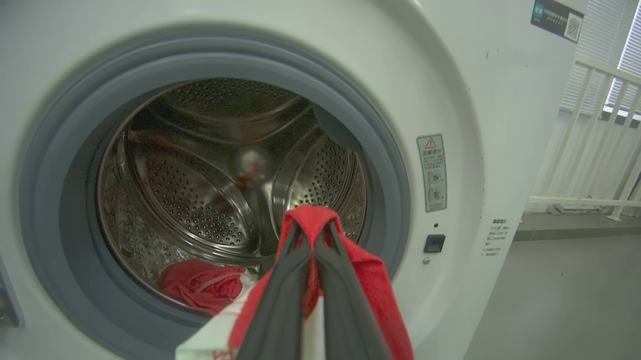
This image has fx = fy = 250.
* **viewer distance to the spot at (584, 82):** 1.2 metres
* **viewer distance to the spot at (578, 100):** 1.3 metres
* **the spot at (584, 82) ↔ the spot at (578, 100) distance:** 0.1 metres
